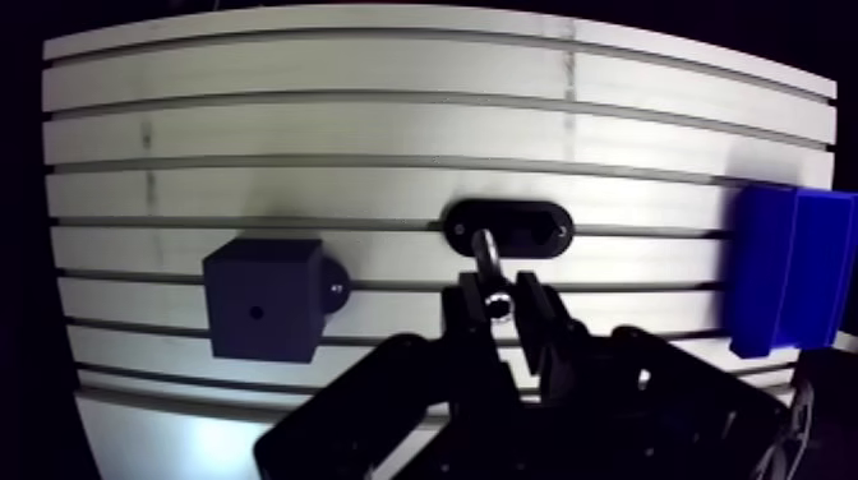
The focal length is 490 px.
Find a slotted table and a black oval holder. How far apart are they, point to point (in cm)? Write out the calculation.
Slotted table: pixel (383, 129), depth ≈ 36.6 cm
Black oval holder: pixel (510, 227), depth ≈ 36.9 cm
Offset in the image plane ≈ 12.2 cm
Depth offset = 36.9 - 36.6 = 0.3 cm
Straight-line distance = √(offset in the image plane² + depth offset²) = √(12.2² + 0.3²) = 12.2 cm
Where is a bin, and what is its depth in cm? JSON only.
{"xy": [785, 275], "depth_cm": 32.4}
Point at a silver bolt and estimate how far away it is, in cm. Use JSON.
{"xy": [488, 261], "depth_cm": 19.0}
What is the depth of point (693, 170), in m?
0.38
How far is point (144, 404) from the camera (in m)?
0.41
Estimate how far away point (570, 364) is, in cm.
11.4
